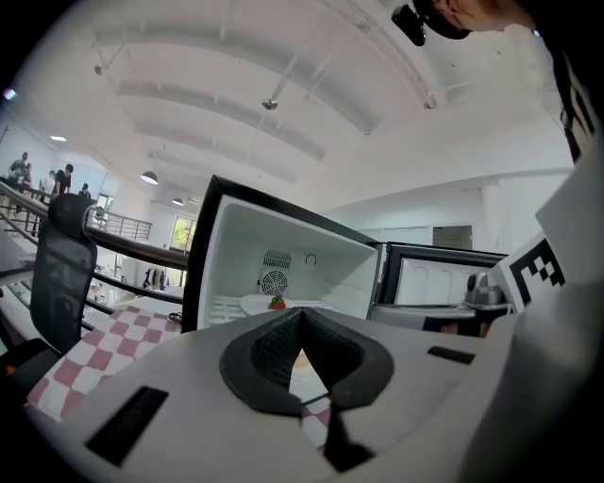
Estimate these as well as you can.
Give the depth of the point at column 333, row 333 relative to the camera. I need it in inches. A rough figure will do. Answer: 3
Estimate, in the real 3D scene, the distance from the point at column 338, row 341 to the white plate @ column 257, row 305. I need it in inches. A rough figure will do. Answer: 12
From this vantage point, how far off is the white plate @ column 257, row 305, in inches? A rough figure will do. Answer: 13
Kindly provide the distance between the point at column 324, row 119 and the point at column 340, row 306. I need it in inches. A rough figure will do. Answer: 124
depth of the point at column 313, row 363
I need it in inches. A rough figure will do. Answer: 3
Find the distance between the point at column 324, row 119 and the camera. I need it in inches. A rough figure will do. Answer: 88
